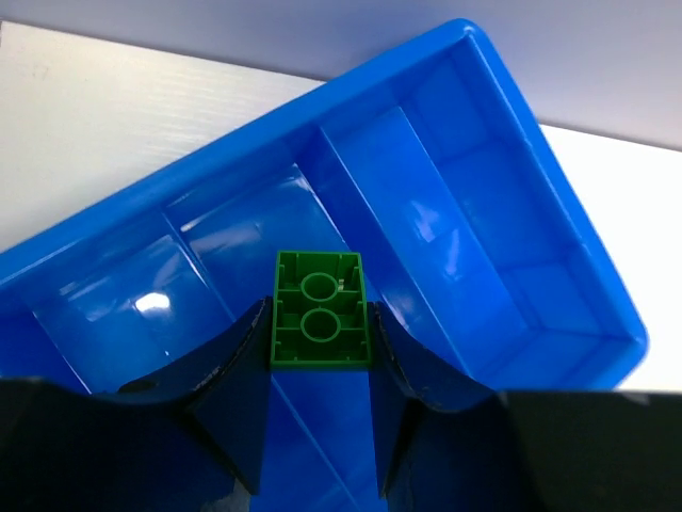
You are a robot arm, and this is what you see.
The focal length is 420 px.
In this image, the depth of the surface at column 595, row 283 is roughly 217 mm.
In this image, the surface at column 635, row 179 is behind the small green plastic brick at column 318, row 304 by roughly 193 mm.
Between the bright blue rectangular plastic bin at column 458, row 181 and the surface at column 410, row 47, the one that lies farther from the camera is the bright blue rectangular plastic bin at column 458, row 181.
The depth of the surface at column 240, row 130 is 164 mm.
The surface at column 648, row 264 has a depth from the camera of 330 mm.
